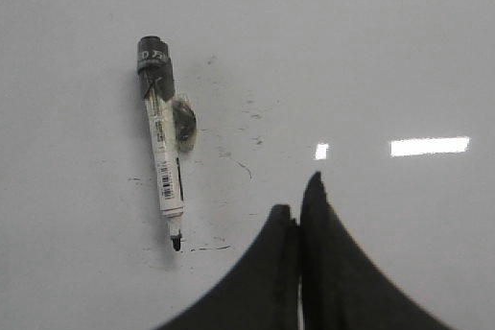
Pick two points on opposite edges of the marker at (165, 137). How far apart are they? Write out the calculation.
Physical size ~ 12.4 cm
Opposite edges: (149, 37), (181, 228)
Size in the image = sqrt((181 - 149)**2 + (228 - 37)**2) = 194 px
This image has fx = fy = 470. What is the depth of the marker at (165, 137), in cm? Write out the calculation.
Depth = focal length * physical size / size in the image = 470 * 12.4 / 194 = 30.0 cm
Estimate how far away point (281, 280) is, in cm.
8.5
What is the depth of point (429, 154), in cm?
33.0
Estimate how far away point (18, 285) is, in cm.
30.7
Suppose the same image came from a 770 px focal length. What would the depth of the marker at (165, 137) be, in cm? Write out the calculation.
Depth = focal length * physical size / size in the image = 770 * 12.4 / 194 = 49.2 cm
